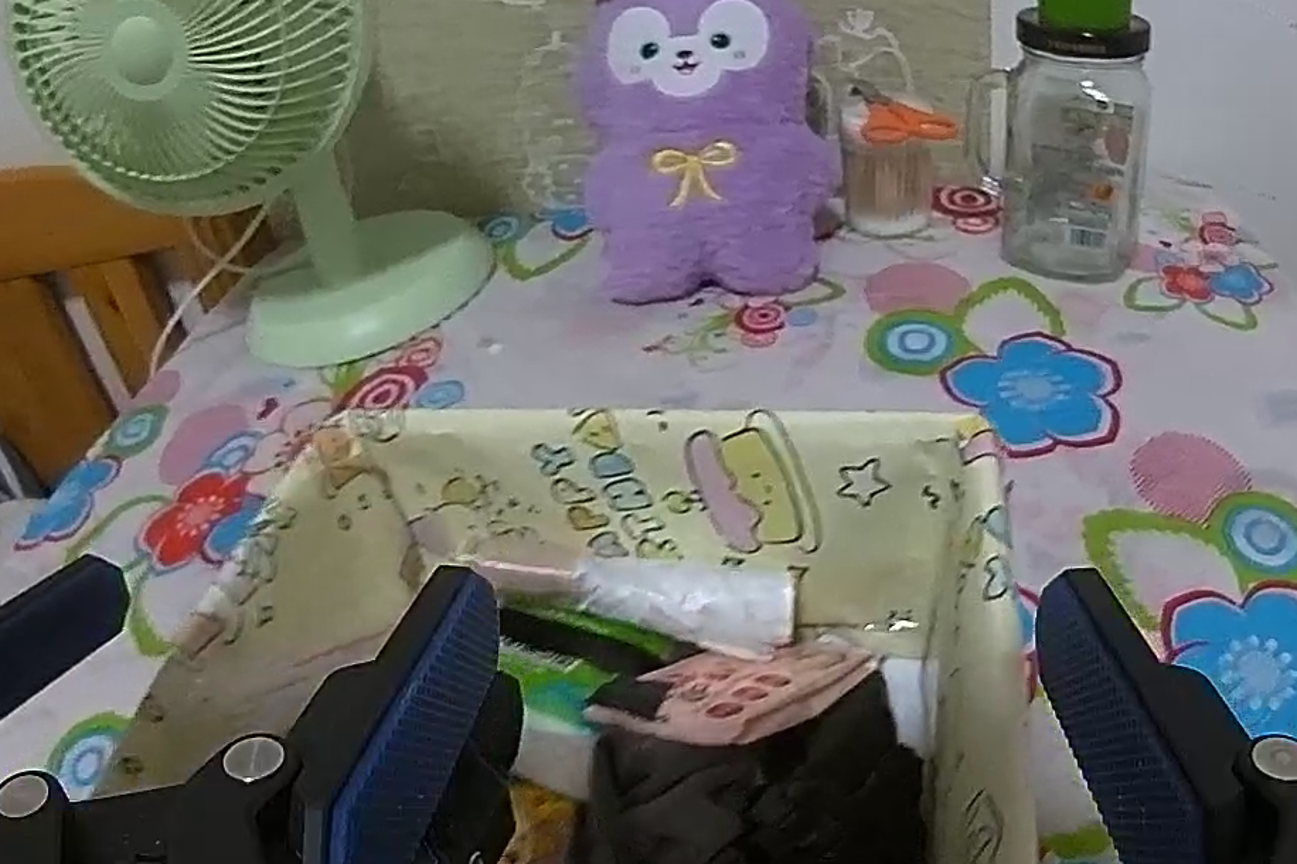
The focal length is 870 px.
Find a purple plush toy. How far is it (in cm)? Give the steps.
Position in the image: (712, 177)
Opposite edges: (590, 121), (804, 104)
Size in pixels = sqrt((804 - 590)^2 + (121 - 104)^2) = 215 px
Real size ≈ 12.0 cm
Distance = focal length * real size / size in pixels = 870 * 12.0 / 215 = 48.6 cm
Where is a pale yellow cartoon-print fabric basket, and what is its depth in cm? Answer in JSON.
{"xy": [885, 510], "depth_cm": 23.3}
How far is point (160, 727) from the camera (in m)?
0.15
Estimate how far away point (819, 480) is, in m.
0.23
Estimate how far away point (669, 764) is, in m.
0.17
